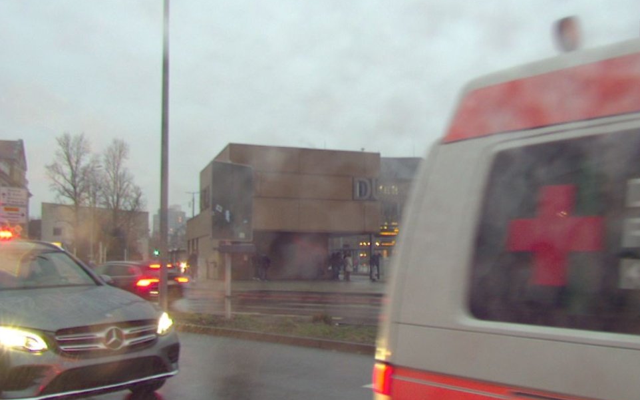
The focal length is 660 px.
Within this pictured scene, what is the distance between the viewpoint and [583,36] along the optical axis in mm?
1969

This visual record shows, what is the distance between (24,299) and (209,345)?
4969mm

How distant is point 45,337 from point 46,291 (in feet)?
3.63

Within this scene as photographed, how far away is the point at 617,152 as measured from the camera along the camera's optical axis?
1.72 meters

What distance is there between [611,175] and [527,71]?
65cm

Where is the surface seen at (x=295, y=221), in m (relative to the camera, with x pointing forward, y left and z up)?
(38.01, 1.38, -1.22)

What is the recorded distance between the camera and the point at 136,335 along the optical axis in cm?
625

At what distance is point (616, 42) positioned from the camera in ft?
6.19

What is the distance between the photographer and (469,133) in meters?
2.26

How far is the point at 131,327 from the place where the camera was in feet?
20.3

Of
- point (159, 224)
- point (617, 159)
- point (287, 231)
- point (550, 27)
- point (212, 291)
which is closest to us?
point (617, 159)

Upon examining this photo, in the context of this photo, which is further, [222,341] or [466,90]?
[222,341]

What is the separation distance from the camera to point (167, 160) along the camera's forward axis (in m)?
15.7

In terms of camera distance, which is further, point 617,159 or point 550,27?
point 550,27

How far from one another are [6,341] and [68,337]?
0.49m

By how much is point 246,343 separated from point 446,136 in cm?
894

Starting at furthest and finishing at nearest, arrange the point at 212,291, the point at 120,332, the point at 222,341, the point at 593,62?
the point at 212,291 → the point at 222,341 → the point at 120,332 → the point at 593,62

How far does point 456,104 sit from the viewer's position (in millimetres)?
2313

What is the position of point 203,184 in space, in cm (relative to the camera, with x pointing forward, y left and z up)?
(4770, 824, 103)

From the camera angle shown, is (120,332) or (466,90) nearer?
(466,90)

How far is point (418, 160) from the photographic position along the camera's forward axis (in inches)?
92.8

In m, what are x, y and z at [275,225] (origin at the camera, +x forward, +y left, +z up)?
(37.67, 2.49, -1.44)

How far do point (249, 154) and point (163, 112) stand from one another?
859 inches
